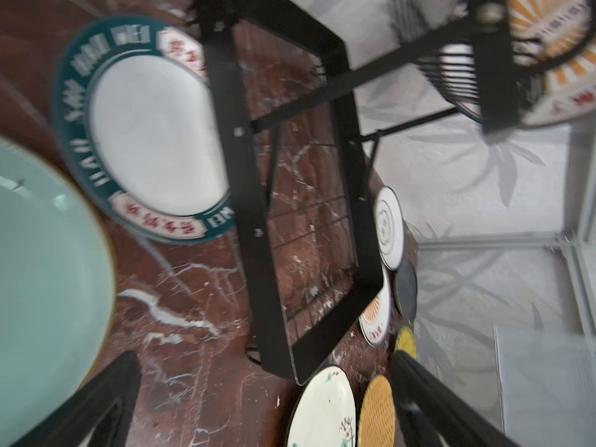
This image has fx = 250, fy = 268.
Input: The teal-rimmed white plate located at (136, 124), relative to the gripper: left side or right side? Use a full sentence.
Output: To reach the teal-rimmed white plate located at (136, 124), the hand has to go left.
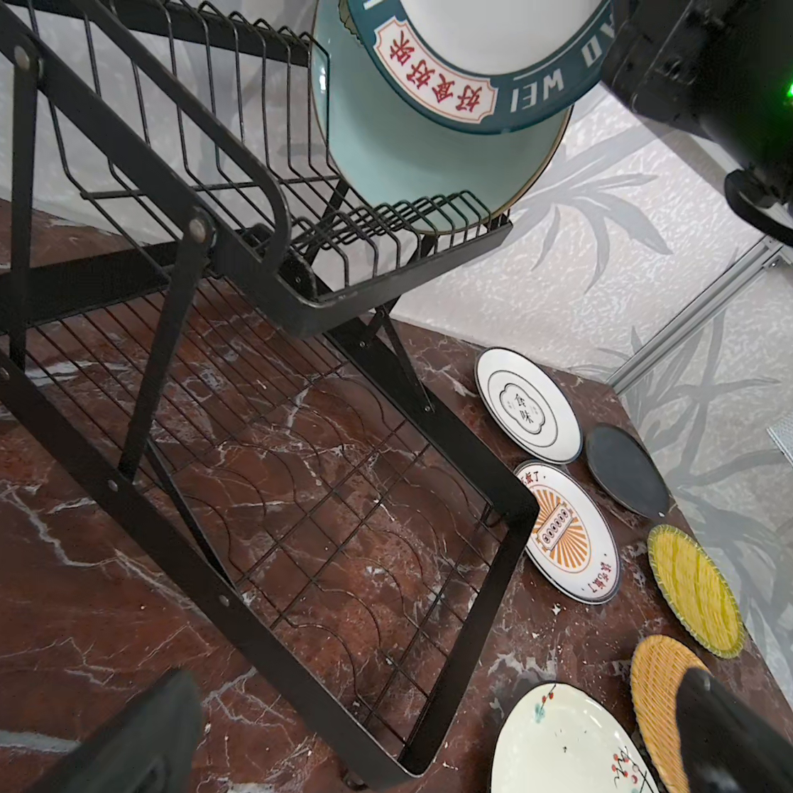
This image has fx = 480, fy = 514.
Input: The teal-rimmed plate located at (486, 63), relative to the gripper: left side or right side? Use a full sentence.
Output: To reach the teal-rimmed plate located at (486, 63), the hand has to go right.
